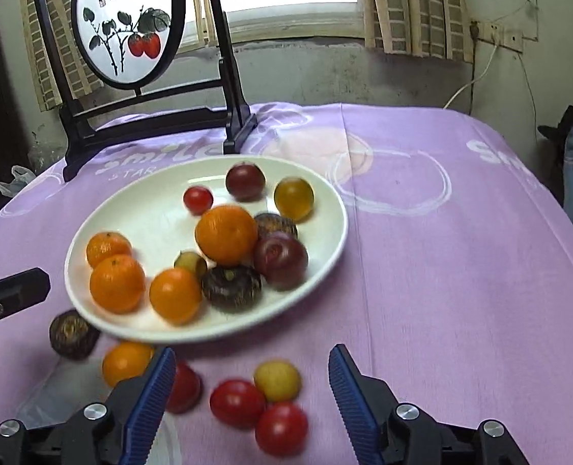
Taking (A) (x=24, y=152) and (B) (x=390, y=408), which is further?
(A) (x=24, y=152)

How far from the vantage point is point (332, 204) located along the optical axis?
11.01 inches

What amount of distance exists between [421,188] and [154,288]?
28.2cm

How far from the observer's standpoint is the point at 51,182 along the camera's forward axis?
0.482 meters

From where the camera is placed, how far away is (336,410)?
156 millimetres

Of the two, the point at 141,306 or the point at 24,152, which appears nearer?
the point at 141,306

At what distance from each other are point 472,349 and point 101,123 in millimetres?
1459

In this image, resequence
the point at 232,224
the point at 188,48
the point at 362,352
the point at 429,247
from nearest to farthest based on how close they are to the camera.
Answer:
the point at 362,352 → the point at 232,224 → the point at 429,247 → the point at 188,48

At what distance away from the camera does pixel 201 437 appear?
0.147 meters

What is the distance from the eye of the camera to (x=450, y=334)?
18.5 centimetres

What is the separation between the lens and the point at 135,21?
0.364 meters

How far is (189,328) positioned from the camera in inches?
7.97

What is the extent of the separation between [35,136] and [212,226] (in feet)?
5.480

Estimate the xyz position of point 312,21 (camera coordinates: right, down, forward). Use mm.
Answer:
(104, -708, 874)

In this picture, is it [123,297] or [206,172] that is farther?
[206,172]

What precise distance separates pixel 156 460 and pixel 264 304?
0.421 ft

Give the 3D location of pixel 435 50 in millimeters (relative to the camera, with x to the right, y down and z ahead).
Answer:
(438, -533, 719)

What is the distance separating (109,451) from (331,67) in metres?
1.110

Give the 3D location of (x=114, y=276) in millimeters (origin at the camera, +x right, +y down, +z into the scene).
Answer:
(-123, 29, 200)

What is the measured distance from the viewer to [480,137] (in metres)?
0.424

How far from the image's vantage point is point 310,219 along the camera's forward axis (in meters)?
0.288

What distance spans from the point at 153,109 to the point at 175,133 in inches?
30.32

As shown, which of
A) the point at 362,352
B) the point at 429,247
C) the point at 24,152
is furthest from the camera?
the point at 24,152
